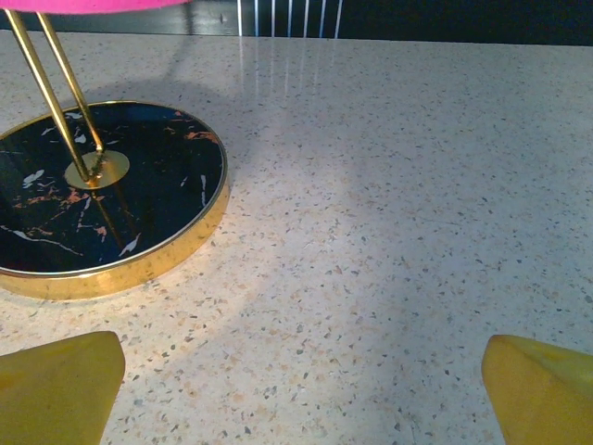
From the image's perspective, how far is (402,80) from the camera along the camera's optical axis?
0.362 m

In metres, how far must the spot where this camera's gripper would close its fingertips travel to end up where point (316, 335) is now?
0.088

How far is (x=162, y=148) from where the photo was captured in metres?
0.233

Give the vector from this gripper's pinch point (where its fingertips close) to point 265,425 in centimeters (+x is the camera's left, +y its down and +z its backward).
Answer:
(1.4, 5.1, -5.7)

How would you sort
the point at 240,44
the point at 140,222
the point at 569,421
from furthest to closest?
1. the point at 240,44
2. the point at 140,222
3. the point at 569,421

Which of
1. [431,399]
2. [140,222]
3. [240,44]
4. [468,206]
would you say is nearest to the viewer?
[431,399]

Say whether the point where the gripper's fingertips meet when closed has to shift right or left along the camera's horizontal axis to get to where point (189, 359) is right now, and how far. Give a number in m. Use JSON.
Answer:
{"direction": "left", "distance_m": 0.051}

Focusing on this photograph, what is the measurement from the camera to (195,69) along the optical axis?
13.80 inches

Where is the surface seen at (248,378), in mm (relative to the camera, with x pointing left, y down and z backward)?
(21, 71, -162)

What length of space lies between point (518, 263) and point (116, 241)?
8.99 inches

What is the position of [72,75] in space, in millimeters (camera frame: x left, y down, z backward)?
(120, -79, -192)

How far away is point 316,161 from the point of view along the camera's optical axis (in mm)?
267

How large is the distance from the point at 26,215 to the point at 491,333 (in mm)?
252

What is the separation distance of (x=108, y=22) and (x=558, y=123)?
46.5 centimetres

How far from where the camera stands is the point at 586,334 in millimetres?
187

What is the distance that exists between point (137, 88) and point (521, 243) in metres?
0.328

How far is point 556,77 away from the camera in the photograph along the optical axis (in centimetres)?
39.0

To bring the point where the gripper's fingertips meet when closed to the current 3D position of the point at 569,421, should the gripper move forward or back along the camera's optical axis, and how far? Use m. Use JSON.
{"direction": "back", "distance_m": 0.029}

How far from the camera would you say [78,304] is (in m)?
0.180

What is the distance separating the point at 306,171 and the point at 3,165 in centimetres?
18.8

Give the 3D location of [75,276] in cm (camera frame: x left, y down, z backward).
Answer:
(10.5, 2.6, -17.0)

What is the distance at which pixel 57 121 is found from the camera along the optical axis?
0.571 ft

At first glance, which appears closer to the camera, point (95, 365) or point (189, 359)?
point (95, 365)

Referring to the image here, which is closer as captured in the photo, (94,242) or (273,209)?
(94,242)

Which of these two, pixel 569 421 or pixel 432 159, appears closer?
pixel 569 421

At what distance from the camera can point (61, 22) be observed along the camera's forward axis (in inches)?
15.14

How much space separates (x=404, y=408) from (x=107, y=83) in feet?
1.127
